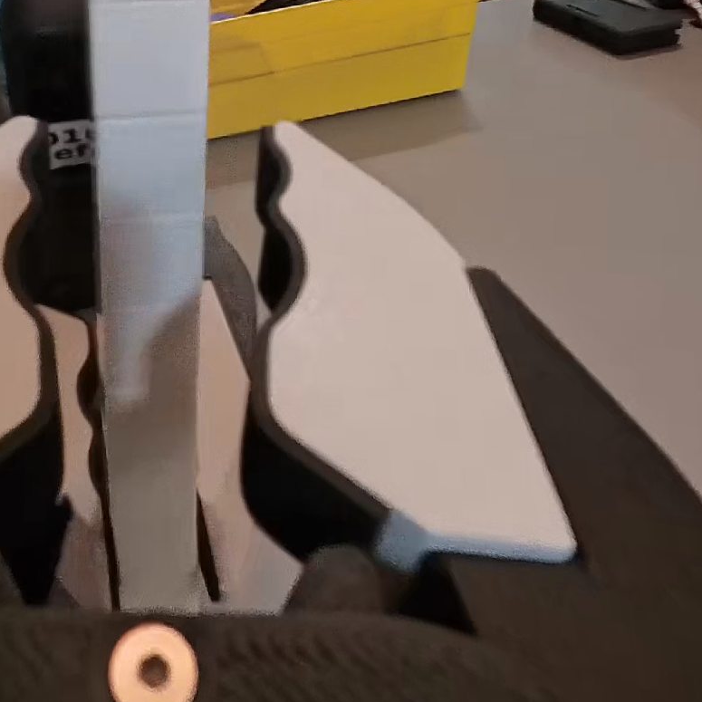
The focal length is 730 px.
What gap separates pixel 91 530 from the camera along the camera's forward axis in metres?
0.183

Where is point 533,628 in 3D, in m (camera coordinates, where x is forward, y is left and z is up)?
(0.070, -0.012, -0.020)

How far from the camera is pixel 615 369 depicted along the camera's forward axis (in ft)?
1.284

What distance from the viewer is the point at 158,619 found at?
58mm

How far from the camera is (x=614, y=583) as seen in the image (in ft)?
0.245

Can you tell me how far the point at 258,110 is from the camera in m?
0.562

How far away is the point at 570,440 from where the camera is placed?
85mm

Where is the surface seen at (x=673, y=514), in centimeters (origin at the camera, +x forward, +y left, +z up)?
(8.2, -2.7, -1.3)

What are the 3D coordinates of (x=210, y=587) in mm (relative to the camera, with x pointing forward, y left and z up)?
(192, 37, -54)

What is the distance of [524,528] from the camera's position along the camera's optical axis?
3.00 inches

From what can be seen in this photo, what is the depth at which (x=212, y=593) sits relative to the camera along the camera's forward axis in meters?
0.191

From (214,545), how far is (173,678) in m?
0.137

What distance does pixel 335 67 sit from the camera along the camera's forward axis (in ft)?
1.832
